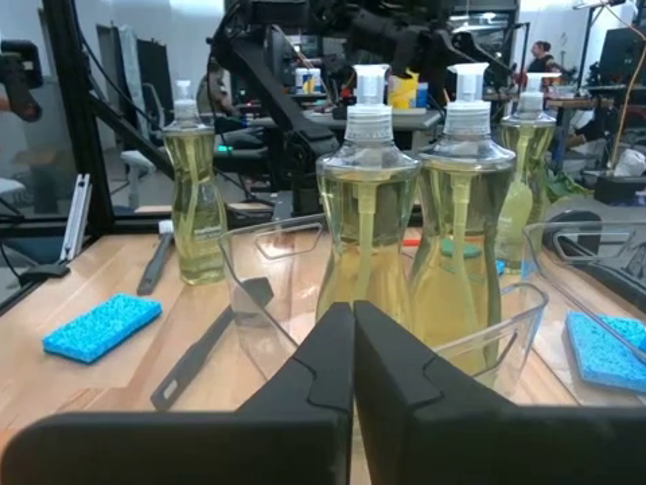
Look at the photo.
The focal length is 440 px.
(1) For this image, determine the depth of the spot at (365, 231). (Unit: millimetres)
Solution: 261 millimetres
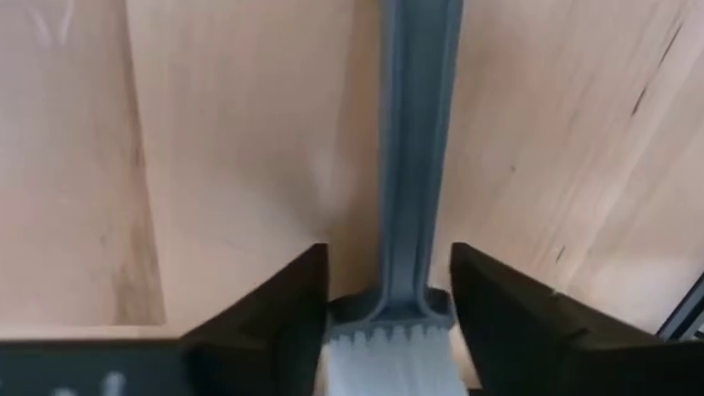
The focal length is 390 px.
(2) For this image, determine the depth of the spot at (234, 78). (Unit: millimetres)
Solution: 91 millimetres
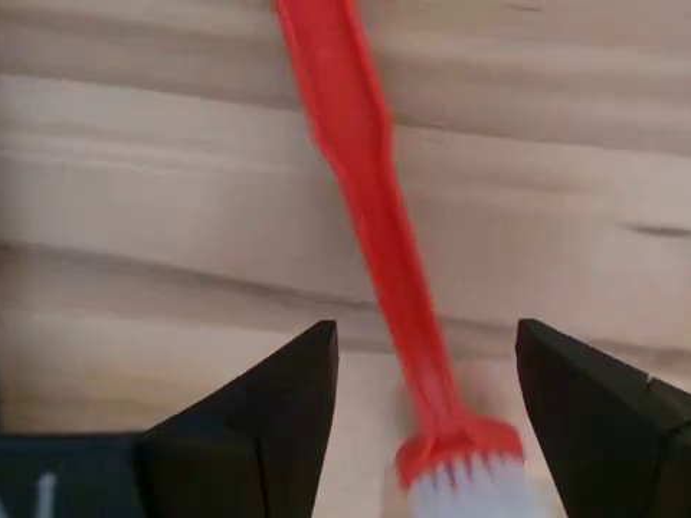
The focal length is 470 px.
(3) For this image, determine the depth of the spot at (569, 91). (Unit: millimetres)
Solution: 124 millimetres
